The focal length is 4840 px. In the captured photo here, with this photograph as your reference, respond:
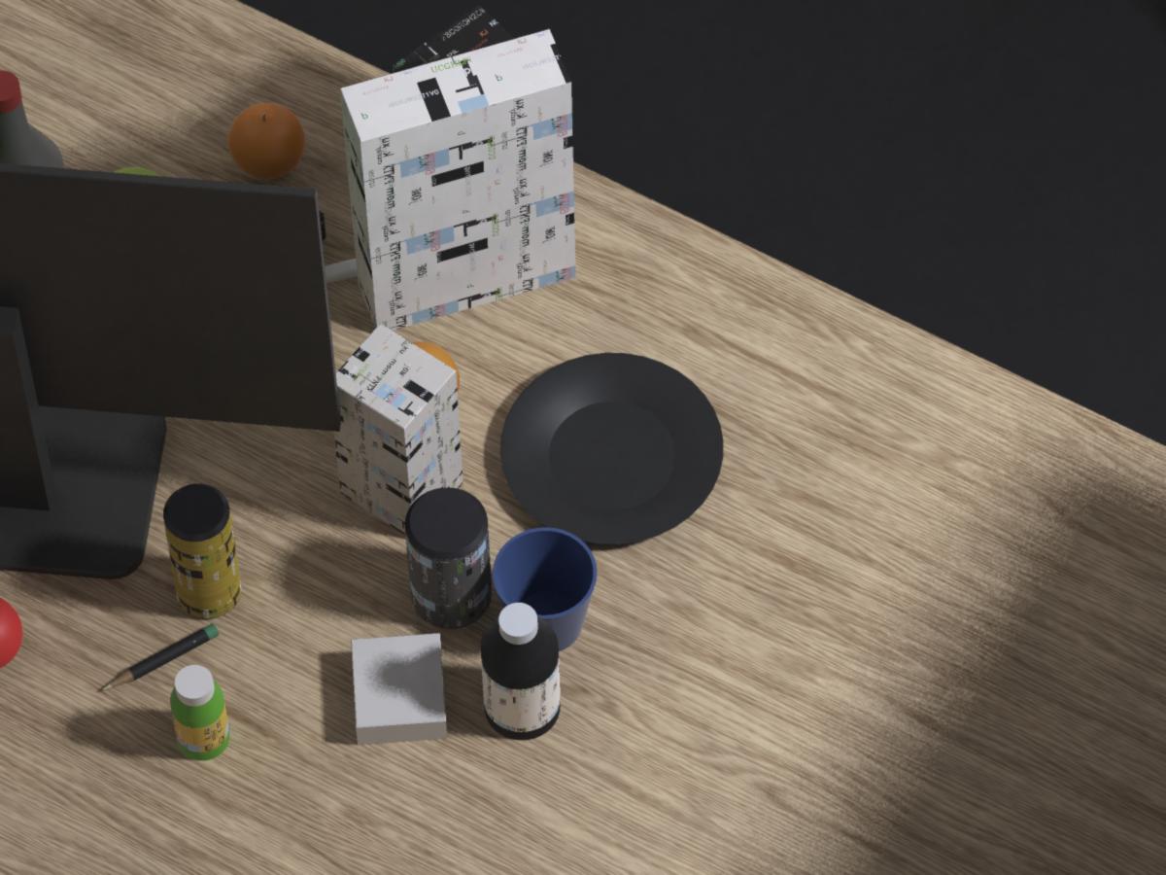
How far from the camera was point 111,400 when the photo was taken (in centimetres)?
386.8

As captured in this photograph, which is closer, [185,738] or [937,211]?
[185,738]

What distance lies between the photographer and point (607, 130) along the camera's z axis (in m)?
5.19

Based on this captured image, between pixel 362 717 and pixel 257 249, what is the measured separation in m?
0.42

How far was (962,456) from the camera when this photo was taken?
4.01 metres

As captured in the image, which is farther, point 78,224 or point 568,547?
point 568,547

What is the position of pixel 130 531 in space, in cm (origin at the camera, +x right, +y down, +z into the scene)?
(-37.1, 7.7, 396.8)

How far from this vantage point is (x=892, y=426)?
4.02 meters

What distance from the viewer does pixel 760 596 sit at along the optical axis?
394.1cm

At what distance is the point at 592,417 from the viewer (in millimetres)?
4026

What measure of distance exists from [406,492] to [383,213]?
22.7 centimetres

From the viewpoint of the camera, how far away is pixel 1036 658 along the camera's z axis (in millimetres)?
3908

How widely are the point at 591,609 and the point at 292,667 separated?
9.71 inches

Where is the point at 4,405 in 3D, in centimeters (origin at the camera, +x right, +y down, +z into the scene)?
(-45.9, -2.5, 384.1)

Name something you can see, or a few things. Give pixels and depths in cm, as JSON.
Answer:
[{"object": "marker", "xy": [166, 655], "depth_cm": 390.7}, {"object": "box", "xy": [398, 688], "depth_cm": 386.6}]

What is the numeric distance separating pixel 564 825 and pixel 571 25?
1.61m

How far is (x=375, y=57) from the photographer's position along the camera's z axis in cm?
524.0
